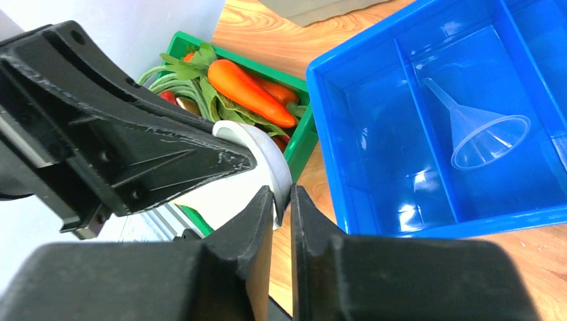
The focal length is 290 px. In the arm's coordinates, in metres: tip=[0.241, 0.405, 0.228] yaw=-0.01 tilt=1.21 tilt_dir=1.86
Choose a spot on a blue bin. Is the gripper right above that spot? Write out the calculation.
Blue bin: at (485, 46)
Where the gripper would land: (393, 209)
Offset right in the image ≈ 0.103 m
Offset up in the image ≈ 0.154 m
Image right, in the arm's axes = (cos(yaw), sin(yaw)) = (cos(-0.01), sin(-0.01)) = (1.000, -0.010)
Image up, in the arm's axes = (-sin(yaw), cos(yaw)) = (0.010, 1.000)
Move = offset right × image right + offset up × image up = 0.103 × (1.000, -0.010) + 0.154 × (0.010, 1.000) = (0.105, 0.153) m
Goal = tip + move = (0.241, 0.405) + (0.105, 0.153) = (0.346, 0.558) m
Length of the move = √(0.105² + 0.153²) = 0.186 m
Lined up (within 0.02 m)? 0.186 ≥ 0.02, so no
